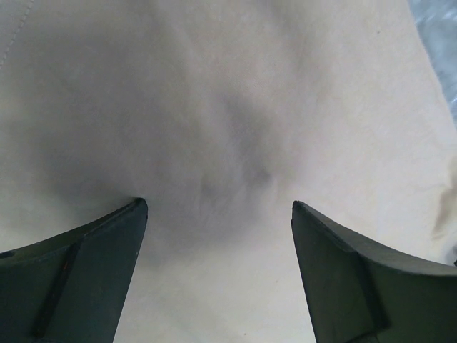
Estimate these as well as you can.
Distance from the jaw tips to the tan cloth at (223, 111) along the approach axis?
About 1.3 inches.
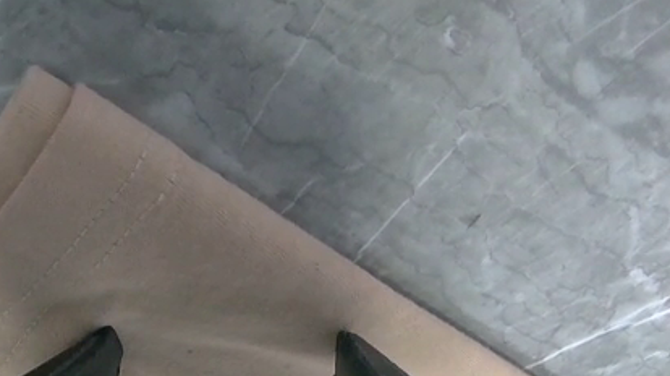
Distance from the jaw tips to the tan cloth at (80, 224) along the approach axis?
About 0.5 inches.
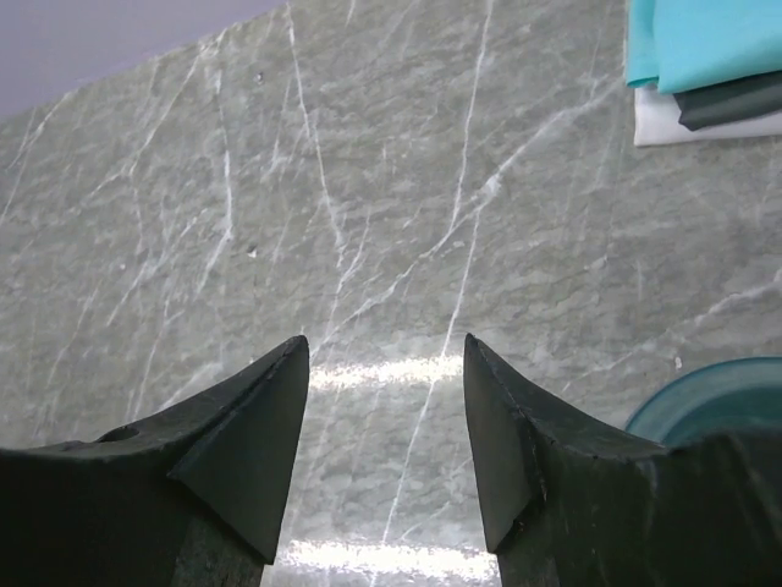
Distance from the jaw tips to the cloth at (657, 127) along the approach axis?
About 9.0 inches.
